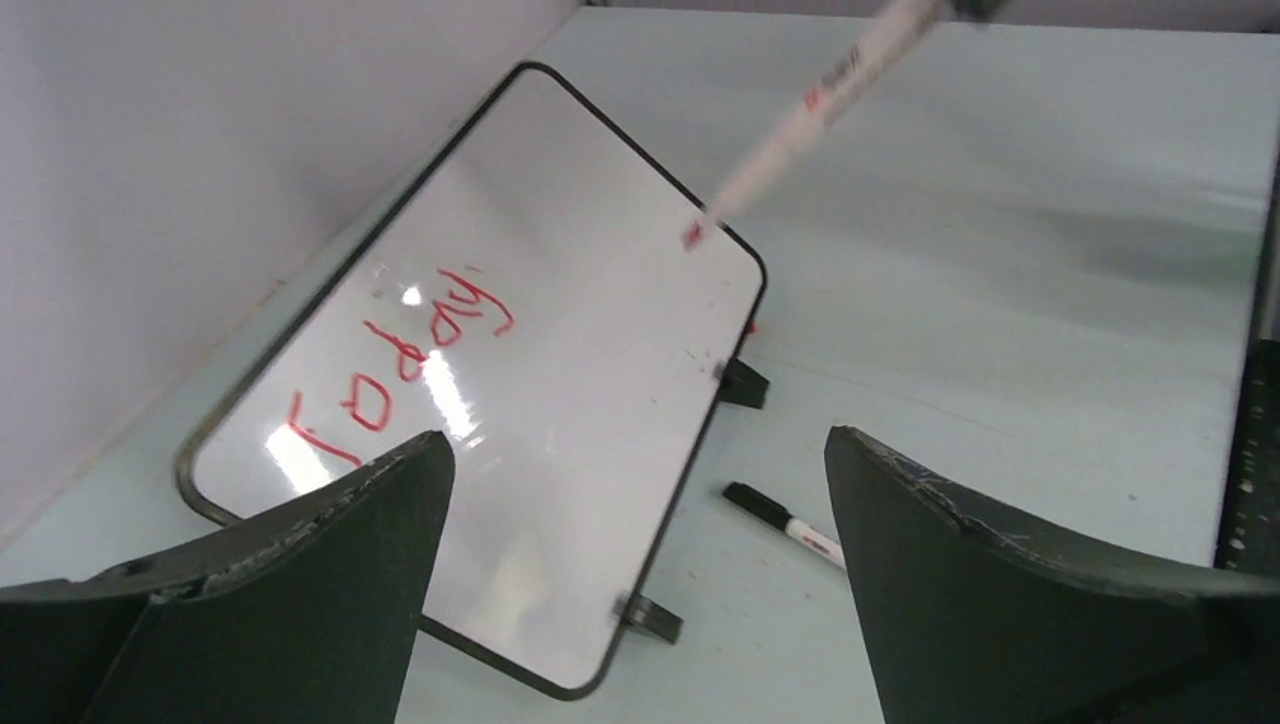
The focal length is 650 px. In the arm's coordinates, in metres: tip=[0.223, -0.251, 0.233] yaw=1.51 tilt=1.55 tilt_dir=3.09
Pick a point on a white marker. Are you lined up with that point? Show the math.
White marker: pixel (895, 41)
Going straight down, the gripper lands at: (760, 679)
Gap right in the picture ≈ 0.069 m
Gap up in the picture ≈ 0.058 m
Picture right, in the arm's axes = (cos(yaw), sin(yaw)) = (cos(1.51), sin(1.51)) = (0.061, 0.998)
Picture up, in the arm's axes = (-sin(yaw), cos(yaw)) = (-0.998, 0.061)
Move = gap right × picture right + gap up × picture up = 0.069 × (0.061, 0.998) + 0.058 × (-0.998, 0.061) = (-0.054, 0.072) m
Target = tip + move = (0.223, -0.251) + (-0.054, 0.072) = (0.169, -0.179) m
Length of the move = √((-0.054)² + 0.072²) = 0.090 m
Lined up (within 0.02 m)? 0.090 ≥ 0.02, so no
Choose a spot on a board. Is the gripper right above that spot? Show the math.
Board: pixel (521, 325)
Going straight down, the gripper lands at: (760, 679)
Gap right in the picture ≈ -0.092 m
Gap up in the picture ≈ 0.149 m
Picture right, in the arm's axes = (cos(yaw), sin(yaw)) = (cos(1.51), sin(1.51)) = (0.061, 0.998)
Picture up, in the arm's axes = (-sin(yaw), cos(yaw)) = (-0.998, 0.061)
Move = gap right × picture right + gap up × picture up = -0.092 × (0.061, 0.998) + 0.149 × (-0.998, 0.061) = (-0.154, -0.083) m
Target = tip + move = (0.223, -0.251) + (-0.154, -0.083) = (0.069, -0.334) m
Length of the move = √((-0.154)² + (-0.083)²) = 0.175 m
Lined up (within 0.02 m)? 0.175 ≥ 0.02, so no
